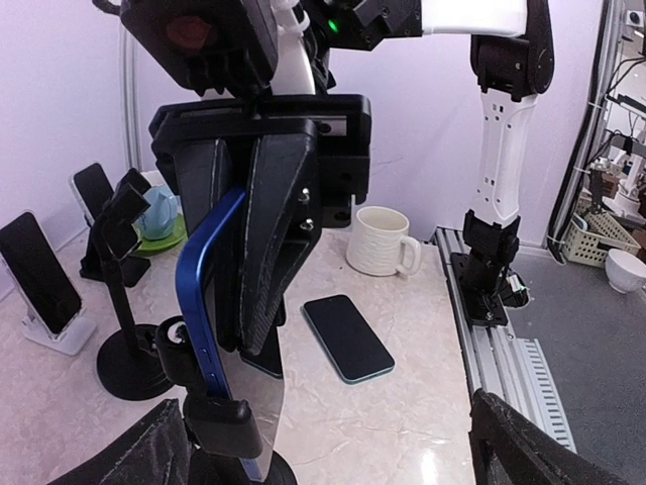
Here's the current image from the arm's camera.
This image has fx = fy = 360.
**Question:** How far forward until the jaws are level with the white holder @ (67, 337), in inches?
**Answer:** 8.7 inches

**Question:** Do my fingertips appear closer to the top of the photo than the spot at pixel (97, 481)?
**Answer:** yes

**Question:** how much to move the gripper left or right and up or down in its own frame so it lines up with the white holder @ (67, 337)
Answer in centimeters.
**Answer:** 34.0 centimeters to the left / 19.1 centimeters down

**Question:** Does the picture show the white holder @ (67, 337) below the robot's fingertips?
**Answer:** no

